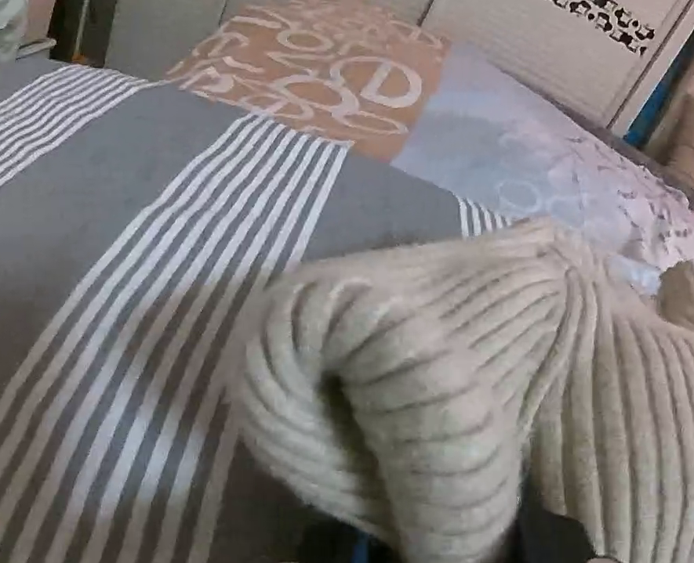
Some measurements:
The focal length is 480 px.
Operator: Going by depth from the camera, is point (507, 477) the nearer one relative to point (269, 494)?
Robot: yes
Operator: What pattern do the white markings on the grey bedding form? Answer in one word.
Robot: Stripes
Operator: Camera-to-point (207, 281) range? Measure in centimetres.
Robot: 21
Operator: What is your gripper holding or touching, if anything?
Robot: It seems to be touching or holding the cream knit garment, though the contact isn't clearly visible.
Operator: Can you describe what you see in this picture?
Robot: A cream ribbed knit garment is bunched up in front of a bed with a grey and white cover, with patterned orange-brown and pale fabric further back.
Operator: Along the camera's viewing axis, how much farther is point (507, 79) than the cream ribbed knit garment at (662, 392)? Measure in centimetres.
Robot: 141
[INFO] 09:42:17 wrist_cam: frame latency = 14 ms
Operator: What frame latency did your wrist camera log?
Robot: The logged frame latency was 14 ms.
